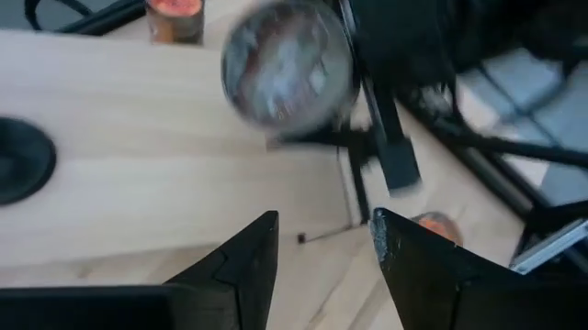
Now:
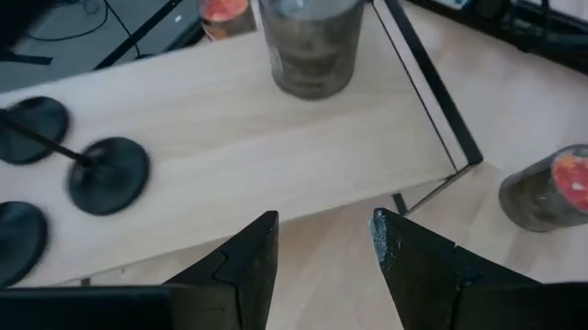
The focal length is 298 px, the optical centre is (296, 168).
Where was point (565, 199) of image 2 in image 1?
hidden
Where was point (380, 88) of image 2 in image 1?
hidden
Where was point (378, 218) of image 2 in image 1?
on the gripper
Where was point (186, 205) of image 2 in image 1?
[92, 213]
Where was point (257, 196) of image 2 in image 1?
[174, 216]
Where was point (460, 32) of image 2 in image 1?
hidden
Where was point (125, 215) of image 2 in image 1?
[9, 212]
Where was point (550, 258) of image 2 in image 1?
hidden
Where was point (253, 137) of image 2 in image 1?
[181, 156]
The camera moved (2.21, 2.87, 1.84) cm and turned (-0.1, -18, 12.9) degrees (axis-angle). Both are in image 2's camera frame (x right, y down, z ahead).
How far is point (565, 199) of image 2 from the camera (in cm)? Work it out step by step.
Match in image 1: hidden, so can't triangulate
Depth by eye ~ 28.2 cm
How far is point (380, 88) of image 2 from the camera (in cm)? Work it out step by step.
Match in image 1: hidden, so can't triangulate
Depth by eye ~ 26.9 cm
